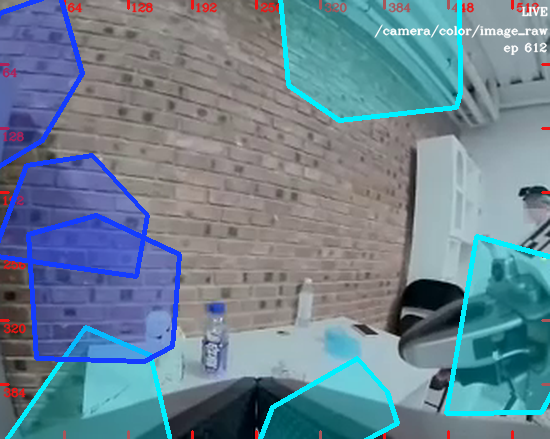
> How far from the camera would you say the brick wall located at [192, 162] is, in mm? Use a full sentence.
The brick wall located at [192, 162] lies at roughly 862 millimetres from the camera.
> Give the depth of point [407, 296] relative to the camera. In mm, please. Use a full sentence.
The camera's distance to point [407, 296] comes out to 1567 millimetres.
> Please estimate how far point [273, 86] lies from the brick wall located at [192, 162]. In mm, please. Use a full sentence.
The distance of point [273, 86] from the brick wall located at [192, 162] is about 517 millimetres.
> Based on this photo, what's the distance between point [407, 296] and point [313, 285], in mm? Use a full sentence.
Going straight from point [407, 296] to point [313, 285] covers 816 millimetres.
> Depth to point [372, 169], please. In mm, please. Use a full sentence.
The camera's distance to point [372, 169] comes out to 1489 millimetres.
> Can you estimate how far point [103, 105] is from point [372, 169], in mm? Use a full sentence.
The distance of point [372, 169] from point [103, 105] is about 1372 millimetres.
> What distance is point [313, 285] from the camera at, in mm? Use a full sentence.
Looking through the camera, point [313, 285] is about 1203 millimetres away.
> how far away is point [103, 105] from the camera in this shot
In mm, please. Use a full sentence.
Along the camera's viewing axis, point [103, 105] is 684 millimetres out.
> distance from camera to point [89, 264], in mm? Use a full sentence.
The estimated depth of point [89, 264] from the camera is 651 millimetres.
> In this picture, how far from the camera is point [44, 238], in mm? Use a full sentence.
The distance between the lens and point [44, 238] is 575 millimetres.
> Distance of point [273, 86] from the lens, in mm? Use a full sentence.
The camera's distance to point [273, 86] comes out to 1073 millimetres.
